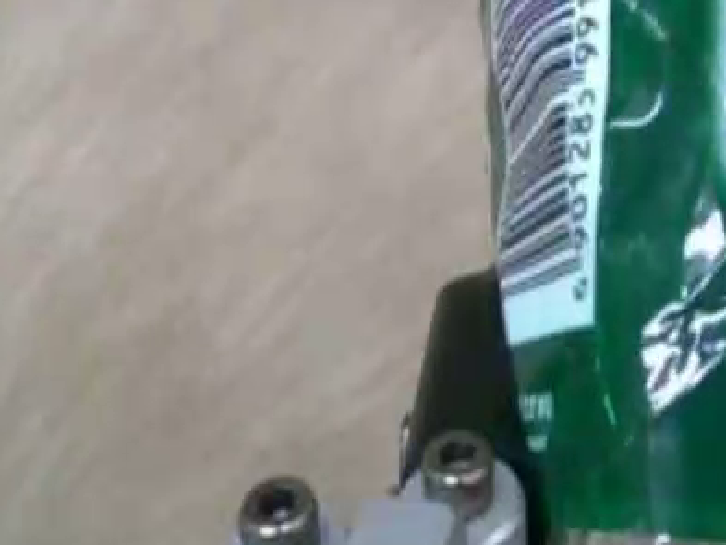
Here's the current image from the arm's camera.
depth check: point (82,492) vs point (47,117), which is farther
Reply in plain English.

Depth comparison of point (82,492) and point (47,117): the farther is point (47,117).

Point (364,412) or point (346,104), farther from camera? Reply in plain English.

Comparing point (346,104) and point (364,412), the more distant object is point (346,104).

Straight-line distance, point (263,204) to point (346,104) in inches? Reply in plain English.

Straight-line distance, point (263,204) to point (346,104): 1.3 inches.

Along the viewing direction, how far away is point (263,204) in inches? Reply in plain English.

From the lens, point (263,204) is about 10.1 inches away.

